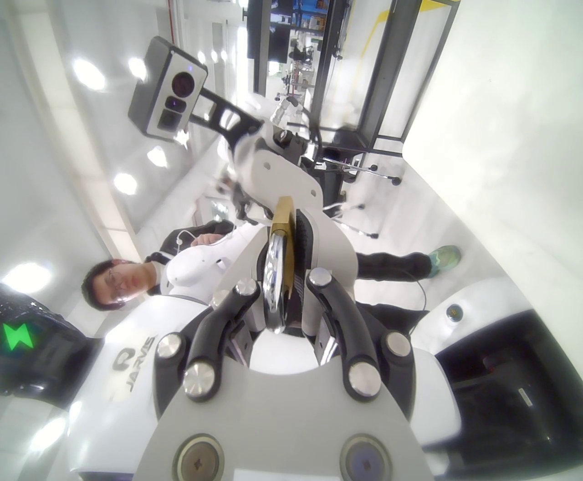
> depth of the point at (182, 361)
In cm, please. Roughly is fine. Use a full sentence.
From the viewpoint of this photo, the point at (182, 361) is 7 centimetres away.
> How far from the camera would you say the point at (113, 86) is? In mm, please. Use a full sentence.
In this image, the depth of the point at (113, 86) is roughly 2922 millimetres.
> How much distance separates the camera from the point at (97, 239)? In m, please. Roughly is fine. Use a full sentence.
The point at (97, 239) is at a depth of 3.12 metres.
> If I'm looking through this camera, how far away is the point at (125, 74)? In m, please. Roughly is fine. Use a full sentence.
Seen from the camera, the point at (125, 74) lies at a depth of 3.04 metres.
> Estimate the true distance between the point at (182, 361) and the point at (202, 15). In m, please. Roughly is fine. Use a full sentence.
Measured in 3D, the distance from the point at (182, 361) to the point at (202, 15) is 5.57 metres.
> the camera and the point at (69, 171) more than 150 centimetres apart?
yes
